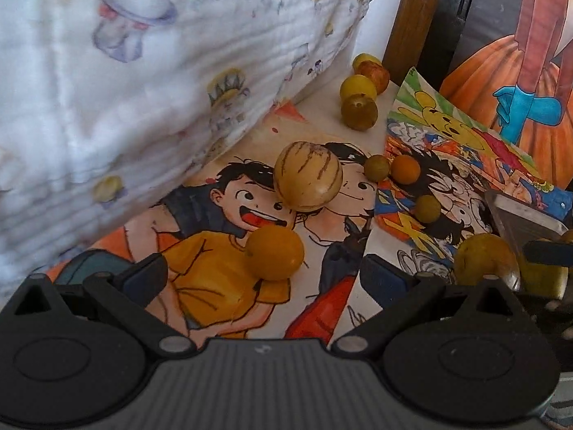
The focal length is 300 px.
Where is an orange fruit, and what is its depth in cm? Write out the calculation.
Location: (274, 253)
Edge pixels: (248, 260), (303, 245)
Apparent span = √((303 - 248)² + (260 - 245)²) = 57 px
True span ≈ 3.3 cm
Distance = focal length × true span / apparent span = 300 × 3.3 / 57 = 17.4 cm
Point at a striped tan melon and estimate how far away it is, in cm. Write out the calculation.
Location: (307, 175)
Edge pixels: (273, 177), (343, 177)
Apparent span = 343 - 273 = 70 px
True span ≈ 5.1 cm
Distance = focal length × true span / apparent span = 300 × 5.1 / 70 = 21.9 cm
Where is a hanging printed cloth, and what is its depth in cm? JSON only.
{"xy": [119, 43], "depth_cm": 8.7}
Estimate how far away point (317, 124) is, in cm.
35.7
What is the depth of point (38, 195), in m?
0.08
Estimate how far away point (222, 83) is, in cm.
14.7
